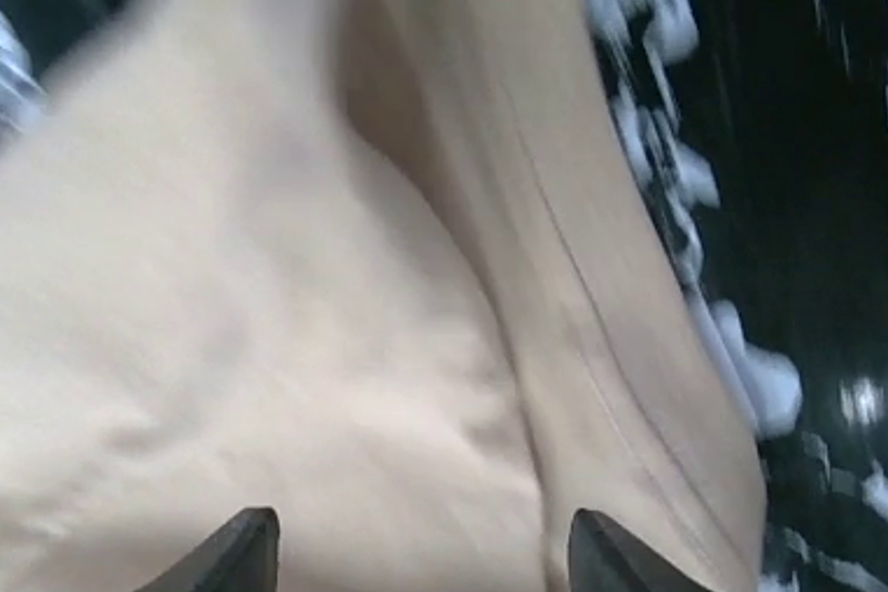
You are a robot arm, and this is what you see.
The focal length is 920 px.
Quick one: fingertip distance to the tan cloth located at (315, 257) in mm? Roughly is fine. Number only. 80
